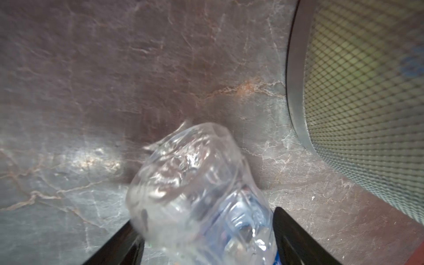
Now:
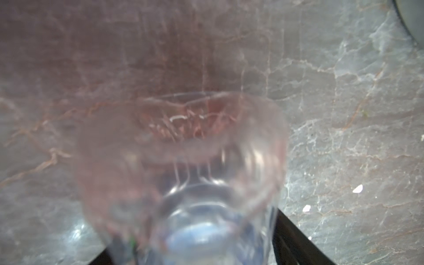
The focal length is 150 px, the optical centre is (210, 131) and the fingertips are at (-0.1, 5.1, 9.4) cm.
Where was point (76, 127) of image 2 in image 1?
[65, 176]
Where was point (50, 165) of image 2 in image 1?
[25, 205]
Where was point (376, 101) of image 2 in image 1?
[286, 175]
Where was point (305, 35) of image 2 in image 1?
[246, 135]
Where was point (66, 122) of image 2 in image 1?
[57, 171]
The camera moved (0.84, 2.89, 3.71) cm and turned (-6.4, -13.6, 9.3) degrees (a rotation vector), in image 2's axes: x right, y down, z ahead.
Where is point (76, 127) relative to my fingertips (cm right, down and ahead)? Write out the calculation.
Same point in image 1: (65, 176)
Lens distortion: small
With the camera's turn undone = (65, 176) rotated by (6.4, 13.6, -9.3) degrees = (131, 168)
Shift in x = 131 - 76 = 55 px
Pixels from centre = 131 - 210 = -79 px
Depth = (focal length * move right - pixels from centre * move ahead) / shift = (150 * 0.84 - (-79) * 3.71) / 55 = (126 - (-293.09)) / 55 = 419.09 / 55 = 7.6 cm
Right of the camera = (x - centre x) * depth / focal length = (76 - 210) * 7.6 / 150 = -6.8 cm
Down from the camera = (y - centre y) * depth / focal length = (127 - 131) * 7.6 / 150 = -0.2 cm
From the fingertips = (right, down, depth) - fingertips = (-6.8, -0.2, 7.6) - (-0.1, 5.1, 9.4) = (-6.7, -5.3, -1.8) cm
Between the fingers? no
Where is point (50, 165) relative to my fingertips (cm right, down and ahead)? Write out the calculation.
Same point in image 1: (25, 205)
Lens distortion: small
With the camera's turn undone = (25, 205) rotated by (6.4, 13.6, -9.3) degrees = (110, 192)
Shift in x = 110 - 50 = 60 px
Pixels from centre = 110 - 210 = -100 px
Depth = (focal length * move right - pixels from centre * move ahead) / shift = (150 * 0.84 - (-100) * 3.71) / 60 = (126 - (-371)) / 60 = 497 / 60 = 8.3 cm
Right of the camera = (x - centre x) * depth / focal length = (50 - 210) * 8.3 / 150 = -8.9 cm
Down from the camera = (y - centre y) * depth / focal length = (165 - 131) * 8.3 / 150 = 1.9 cm
From the fingertips = (right, down, depth) - fingertips = (-8.9, 1.9, 8.3) - (-0.1, 5.1, 9.4) = (-8.8, -3.2, -1.1) cm
Between the fingers? no
